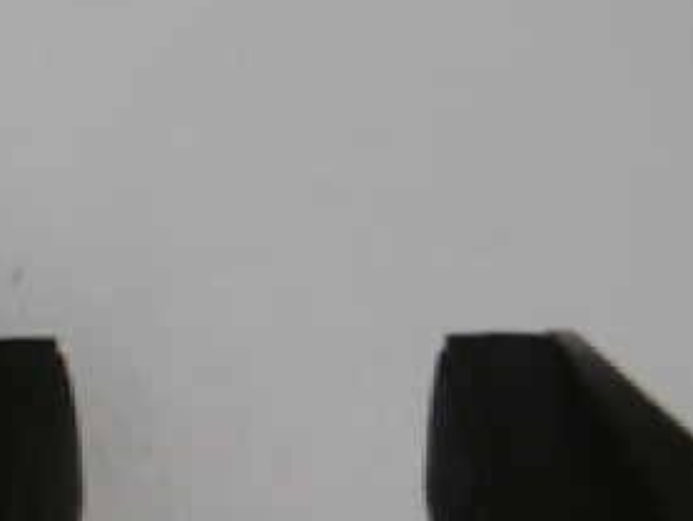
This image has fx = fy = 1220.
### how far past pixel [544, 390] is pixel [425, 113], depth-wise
Around 12.0 inches.

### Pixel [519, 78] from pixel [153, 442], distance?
Around 7.1 inches.

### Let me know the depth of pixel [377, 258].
Around 15.3 inches.

